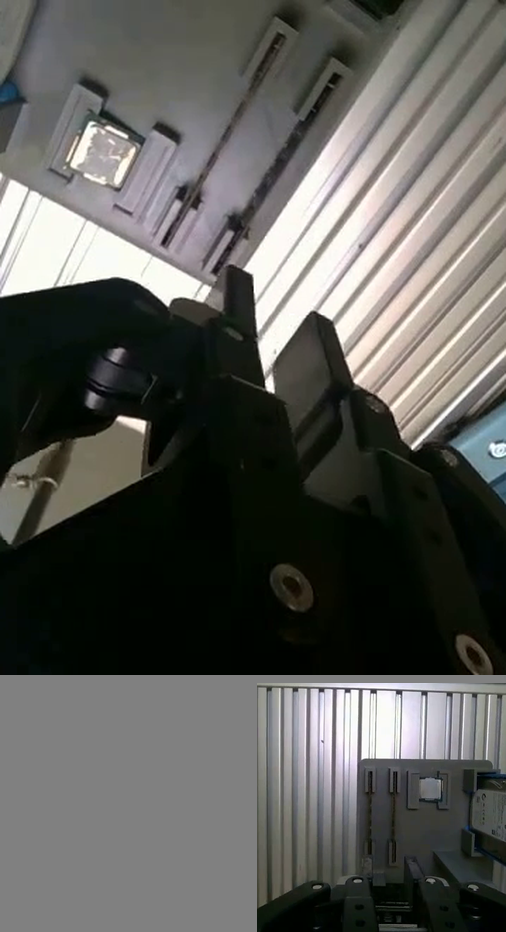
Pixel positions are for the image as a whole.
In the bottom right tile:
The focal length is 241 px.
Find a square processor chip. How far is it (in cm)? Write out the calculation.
Position in the image: (429, 788)
Opposite edges: (430, 777), (430, 800)
Span in the image = 800 − 777 = 23 px
True span ≈ 3.5 cm
Distance from the camera = focal length × true span / span in the image = 241 × 3.5 / 23 = 36.7 cm
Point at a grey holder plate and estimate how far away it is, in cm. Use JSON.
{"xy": [421, 841], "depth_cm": 37.4}
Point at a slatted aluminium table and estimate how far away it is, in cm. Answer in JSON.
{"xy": [299, 792], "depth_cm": 37.3}
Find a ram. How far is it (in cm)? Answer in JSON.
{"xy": [393, 817], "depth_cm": 36.9}
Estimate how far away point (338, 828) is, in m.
0.378
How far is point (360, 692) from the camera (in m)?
0.368
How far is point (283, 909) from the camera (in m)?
0.091
